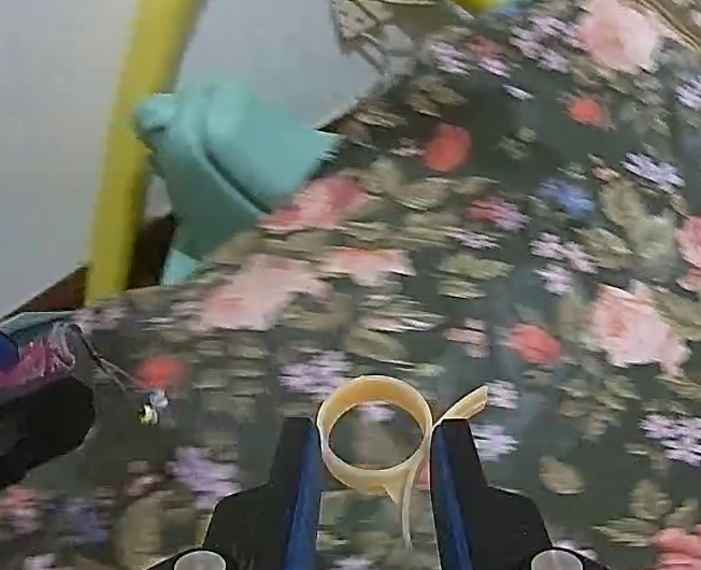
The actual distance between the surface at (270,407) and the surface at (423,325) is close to 0.069 m.
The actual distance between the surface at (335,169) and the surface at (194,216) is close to 0.445 m.
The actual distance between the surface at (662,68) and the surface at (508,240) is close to 0.146 m.
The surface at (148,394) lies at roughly 0.269 m from the camera.
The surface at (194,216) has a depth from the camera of 0.772 m.
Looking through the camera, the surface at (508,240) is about 0.290 m away.
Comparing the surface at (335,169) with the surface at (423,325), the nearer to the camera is the surface at (423,325).
